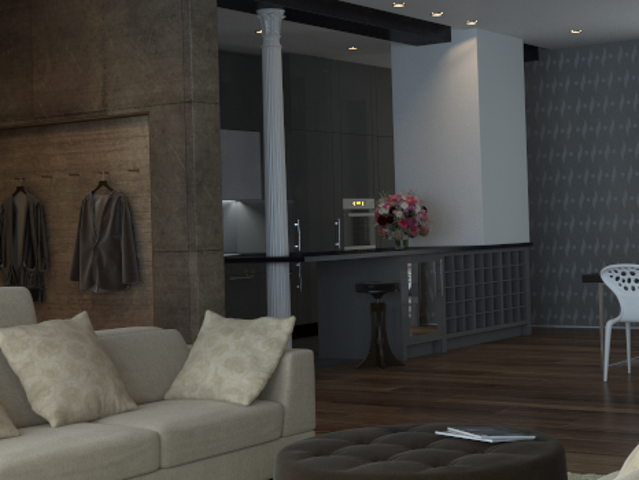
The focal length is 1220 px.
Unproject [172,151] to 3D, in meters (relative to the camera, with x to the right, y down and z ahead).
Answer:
(-1.00, -0.61, 8.44)

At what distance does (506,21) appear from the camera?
11.0 metres

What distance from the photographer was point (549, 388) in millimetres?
8251

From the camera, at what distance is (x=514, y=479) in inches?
156

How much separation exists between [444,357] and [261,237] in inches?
127

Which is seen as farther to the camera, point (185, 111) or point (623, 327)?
point (623, 327)

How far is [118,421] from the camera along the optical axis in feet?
16.9

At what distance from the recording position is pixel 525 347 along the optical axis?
11.0m

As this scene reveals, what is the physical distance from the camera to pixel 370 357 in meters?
9.93

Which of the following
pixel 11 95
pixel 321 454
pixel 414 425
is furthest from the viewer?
pixel 11 95

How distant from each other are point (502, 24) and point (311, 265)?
3416 mm

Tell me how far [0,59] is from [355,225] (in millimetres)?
5140

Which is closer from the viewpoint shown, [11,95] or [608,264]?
[11,95]

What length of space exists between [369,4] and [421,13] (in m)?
0.64

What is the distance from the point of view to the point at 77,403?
512 cm

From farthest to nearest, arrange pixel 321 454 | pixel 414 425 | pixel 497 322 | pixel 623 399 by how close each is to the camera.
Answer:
pixel 497 322, pixel 623 399, pixel 414 425, pixel 321 454

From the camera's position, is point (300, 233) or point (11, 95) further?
point (300, 233)

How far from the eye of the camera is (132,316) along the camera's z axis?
886 centimetres

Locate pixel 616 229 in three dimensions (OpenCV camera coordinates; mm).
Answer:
(3099, -103, 12488)

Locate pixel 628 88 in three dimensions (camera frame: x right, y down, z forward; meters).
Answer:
(3.21, -1.57, 12.35)

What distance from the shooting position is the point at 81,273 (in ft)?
29.4

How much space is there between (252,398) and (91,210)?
384 centimetres

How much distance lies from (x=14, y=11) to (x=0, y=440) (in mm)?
5378
